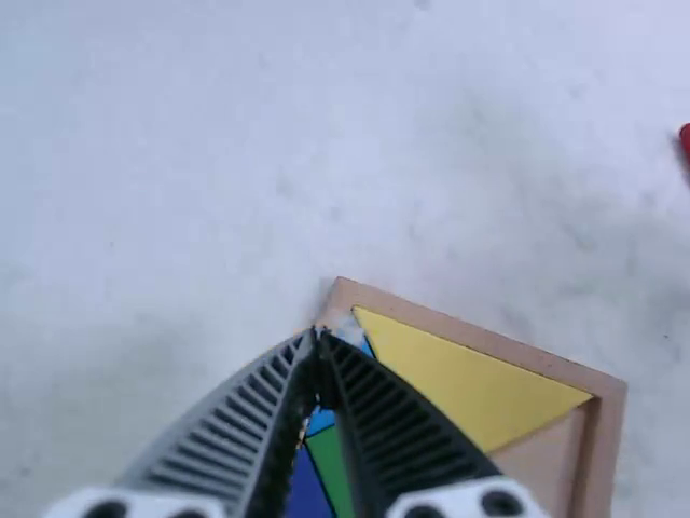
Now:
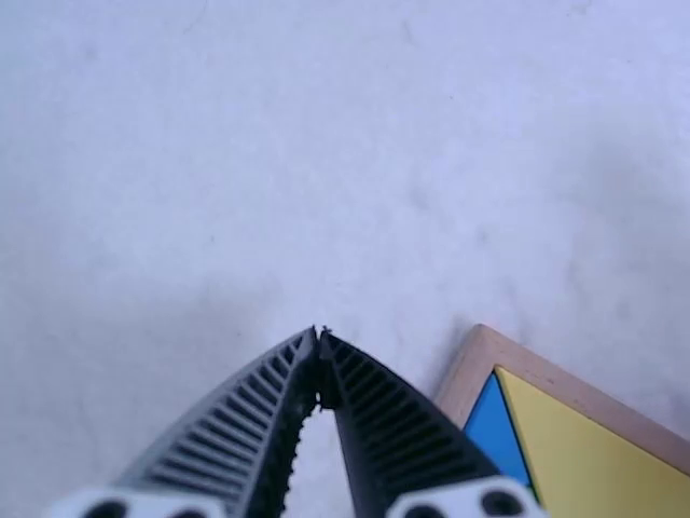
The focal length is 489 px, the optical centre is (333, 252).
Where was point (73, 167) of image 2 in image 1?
out of view
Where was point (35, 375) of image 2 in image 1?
out of view
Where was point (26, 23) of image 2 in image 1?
out of view
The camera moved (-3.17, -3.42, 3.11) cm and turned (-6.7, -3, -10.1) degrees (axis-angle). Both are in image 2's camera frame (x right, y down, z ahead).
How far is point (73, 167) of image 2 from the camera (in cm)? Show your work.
In image 1: out of view, so can't triangulate
Estimated depth ≈ 16.7 cm
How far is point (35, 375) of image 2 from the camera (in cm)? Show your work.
In image 1: out of view, so can't triangulate
Estimated depth ≈ 15.8 cm
